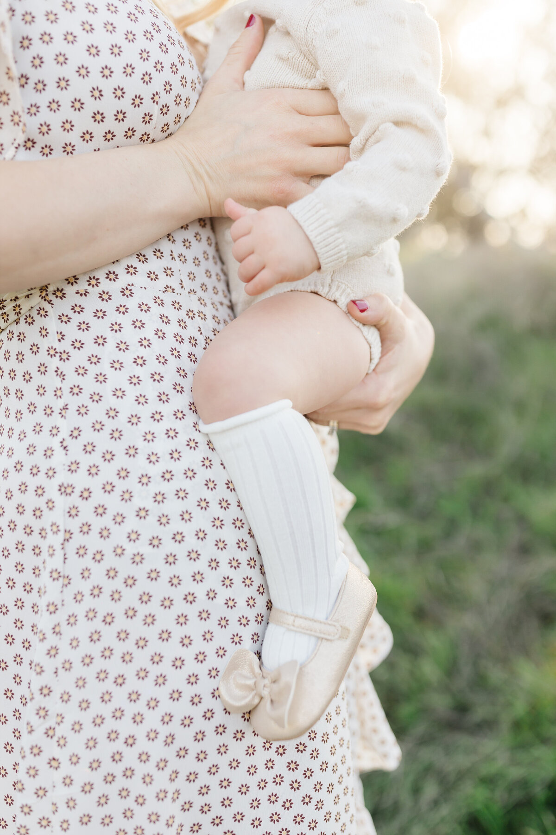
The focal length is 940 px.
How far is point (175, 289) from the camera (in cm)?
63.3
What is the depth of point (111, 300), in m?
0.606
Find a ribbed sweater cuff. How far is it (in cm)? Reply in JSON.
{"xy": [320, 231], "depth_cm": 60.9}
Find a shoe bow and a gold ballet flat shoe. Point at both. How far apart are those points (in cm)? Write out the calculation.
Shoe bow: at (257, 685), depth ≈ 58.0 cm
Gold ballet flat shoe: at (293, 680), depth ≈ 57.3 cm
Difference across the image ≈ 2.3 cm
Depth difference = 58.0 − 57.3 = 0.7 cm
Distance = √(difference across the image² + depth difference²) = √(2.3² + 0.7²) = 2.4 cm
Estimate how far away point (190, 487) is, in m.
0.588
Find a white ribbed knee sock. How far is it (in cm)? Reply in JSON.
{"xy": [284, 515], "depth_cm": 59.7}
